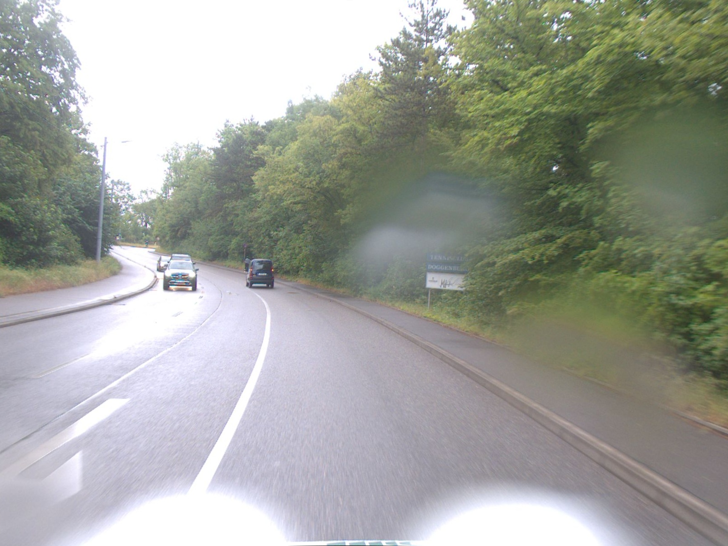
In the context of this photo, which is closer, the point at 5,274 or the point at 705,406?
the point at 705,406

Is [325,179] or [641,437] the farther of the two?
[325,179]

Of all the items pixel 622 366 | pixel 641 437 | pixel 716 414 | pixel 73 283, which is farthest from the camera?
pixel 73 283

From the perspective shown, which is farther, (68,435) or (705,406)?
(705,406)

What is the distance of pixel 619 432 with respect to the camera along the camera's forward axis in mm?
6748

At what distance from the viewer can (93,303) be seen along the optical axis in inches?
1036

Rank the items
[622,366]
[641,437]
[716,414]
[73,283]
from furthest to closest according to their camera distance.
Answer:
[73,283], [622,366], [716,414], [641,437]

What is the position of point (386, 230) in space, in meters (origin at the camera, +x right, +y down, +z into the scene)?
(1.00, -1.86, 33.73)

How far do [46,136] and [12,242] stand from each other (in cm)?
1340

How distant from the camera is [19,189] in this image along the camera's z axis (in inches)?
1326

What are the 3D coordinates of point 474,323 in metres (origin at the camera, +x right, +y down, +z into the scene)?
(2.77, 1.20, 18.46)

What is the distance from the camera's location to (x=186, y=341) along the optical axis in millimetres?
15840

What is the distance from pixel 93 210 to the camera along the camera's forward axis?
56.5 metres

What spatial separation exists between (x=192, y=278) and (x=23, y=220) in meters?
12.0

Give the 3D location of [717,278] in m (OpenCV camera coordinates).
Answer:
(4.93, 0.07, 10.37)

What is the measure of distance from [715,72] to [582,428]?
5.69 metres

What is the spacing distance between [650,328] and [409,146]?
23.0 m

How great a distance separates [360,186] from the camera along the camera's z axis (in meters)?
33.6

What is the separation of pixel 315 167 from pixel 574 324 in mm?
29601

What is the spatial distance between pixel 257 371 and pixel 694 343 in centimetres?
609

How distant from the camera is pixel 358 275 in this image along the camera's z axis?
1404 inches

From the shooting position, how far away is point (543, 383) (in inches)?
382

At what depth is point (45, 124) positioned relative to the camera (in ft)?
139
